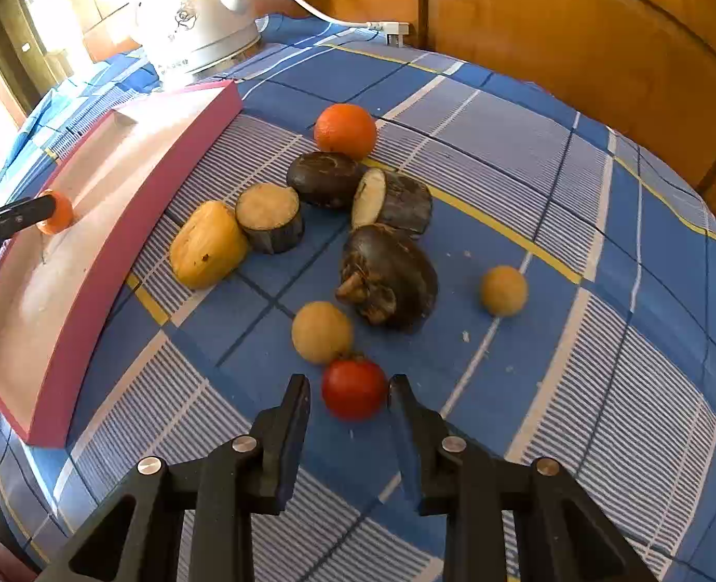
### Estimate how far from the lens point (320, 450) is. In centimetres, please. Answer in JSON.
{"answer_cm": 12.3}

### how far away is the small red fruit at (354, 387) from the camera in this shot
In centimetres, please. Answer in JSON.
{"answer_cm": 11.7}

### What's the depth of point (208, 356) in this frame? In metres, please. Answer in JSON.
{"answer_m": 0.143}

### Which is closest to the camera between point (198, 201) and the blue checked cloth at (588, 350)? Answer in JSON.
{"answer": "blue checked cloth at (588, 350)"}

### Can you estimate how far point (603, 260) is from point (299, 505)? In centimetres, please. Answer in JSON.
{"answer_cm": 21.6}

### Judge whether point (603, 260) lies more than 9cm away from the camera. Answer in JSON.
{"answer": true}

